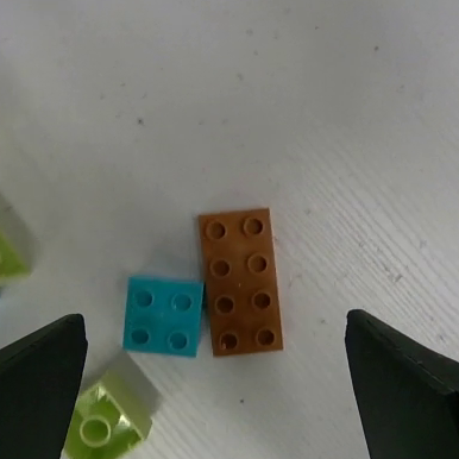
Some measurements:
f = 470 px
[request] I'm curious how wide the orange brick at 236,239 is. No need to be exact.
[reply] The orange brick at 236,239 is approximately 3cm in width.
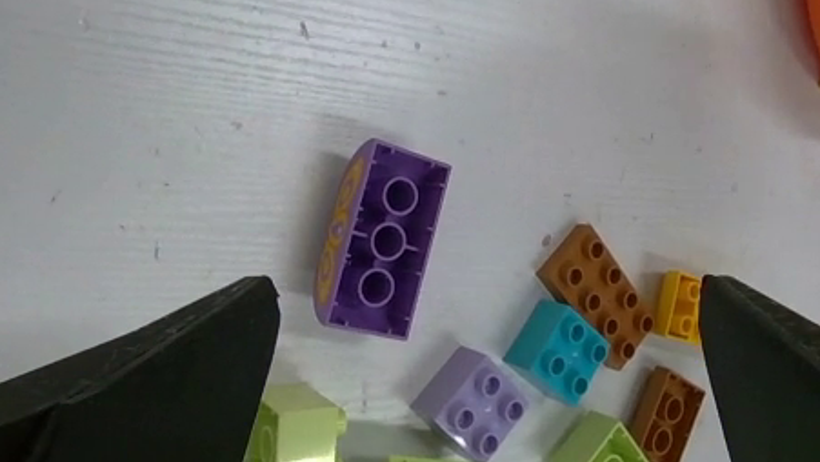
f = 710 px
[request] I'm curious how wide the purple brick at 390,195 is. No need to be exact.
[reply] The purple brick at 390,195 is approximately 3cm in width.
